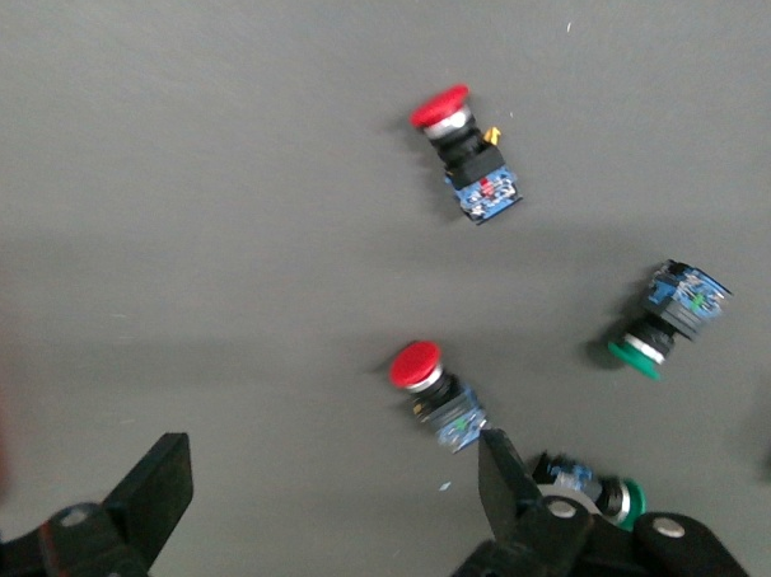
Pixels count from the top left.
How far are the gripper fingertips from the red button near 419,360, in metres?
0.168 m

